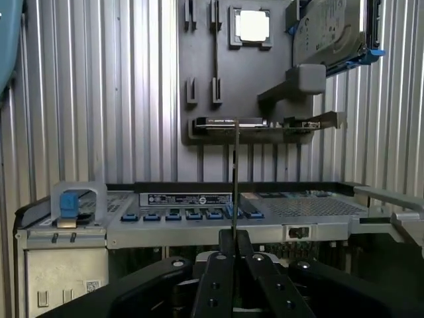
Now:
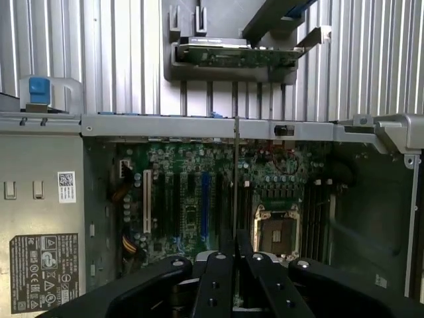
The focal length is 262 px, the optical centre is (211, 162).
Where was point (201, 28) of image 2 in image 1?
[217, 98]
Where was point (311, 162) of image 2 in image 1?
hidden
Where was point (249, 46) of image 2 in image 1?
[265, 123]
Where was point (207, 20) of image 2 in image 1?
[224, 90]
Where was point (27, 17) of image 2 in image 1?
[55, 94]
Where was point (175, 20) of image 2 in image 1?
[192, 92]
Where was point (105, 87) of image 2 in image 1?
[126, 155]
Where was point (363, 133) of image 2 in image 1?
[378, 223]
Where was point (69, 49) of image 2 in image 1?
[92, 121]
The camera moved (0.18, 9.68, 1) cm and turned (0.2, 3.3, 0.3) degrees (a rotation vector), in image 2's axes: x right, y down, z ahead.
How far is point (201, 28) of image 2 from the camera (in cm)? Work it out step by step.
Same point in image 1: (217, 98)
Lens distortion: small
Corrected for the turn = (217, 98) rotated by (-0.2, -3.3, -0.3) degrees = (202, 99)
Shift in y = 99 − 28 = 71 px
Pixels from centre = 99 − 162 = -63 px
Depth = (focal length × move down − pixels from centre × move ahead) / shift = (262 × 9.68 − (-63) × 1) / 71 = (2536.16 − (-63)) / 71 = 2599.16 / 71 = 36.6 cm
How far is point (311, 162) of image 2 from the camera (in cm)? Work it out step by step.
Same point in image 1: hidden, so can't triangulate
Estimated depth ≈ 41.6 cm
